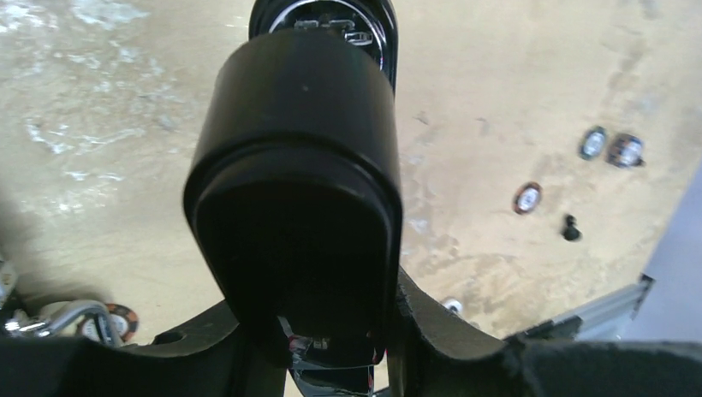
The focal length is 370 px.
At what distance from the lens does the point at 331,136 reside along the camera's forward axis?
54 millimetres

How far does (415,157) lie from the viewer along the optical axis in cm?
32.1

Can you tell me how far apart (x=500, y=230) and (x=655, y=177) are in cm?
30.1

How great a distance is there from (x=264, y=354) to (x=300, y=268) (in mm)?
37

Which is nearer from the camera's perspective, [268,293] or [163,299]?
[268,293]

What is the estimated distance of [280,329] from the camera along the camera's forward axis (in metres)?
0.083

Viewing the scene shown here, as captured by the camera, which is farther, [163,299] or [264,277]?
[163,299]

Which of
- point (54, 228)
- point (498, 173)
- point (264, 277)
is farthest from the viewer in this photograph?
point (498, 173)

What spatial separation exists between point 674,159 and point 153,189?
2.186 feet

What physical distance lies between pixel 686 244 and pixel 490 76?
1.909ft

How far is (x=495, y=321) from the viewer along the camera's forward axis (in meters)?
0.507

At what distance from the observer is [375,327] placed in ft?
0.273

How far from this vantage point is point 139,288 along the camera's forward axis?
26.7 centimetres

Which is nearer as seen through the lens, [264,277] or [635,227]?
[264,277]

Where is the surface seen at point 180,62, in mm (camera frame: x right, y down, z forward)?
(-100, -80, 217)

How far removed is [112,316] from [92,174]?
0.107m

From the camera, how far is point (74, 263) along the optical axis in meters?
0.241

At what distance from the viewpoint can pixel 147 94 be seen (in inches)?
8.56

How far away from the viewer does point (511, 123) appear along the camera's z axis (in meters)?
0.351

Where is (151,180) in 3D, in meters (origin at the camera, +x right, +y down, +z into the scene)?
(-0.129, -0.012, 0.239)

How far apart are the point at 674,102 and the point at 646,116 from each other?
1.97 inches

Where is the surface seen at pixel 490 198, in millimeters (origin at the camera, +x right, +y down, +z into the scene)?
(149, 0, 386)

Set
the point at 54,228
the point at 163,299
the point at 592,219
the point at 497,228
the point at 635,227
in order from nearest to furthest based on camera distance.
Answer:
the point at 54,228
the point at 163,299
the point at 497,228
the point at 592,219
the point at 635,227
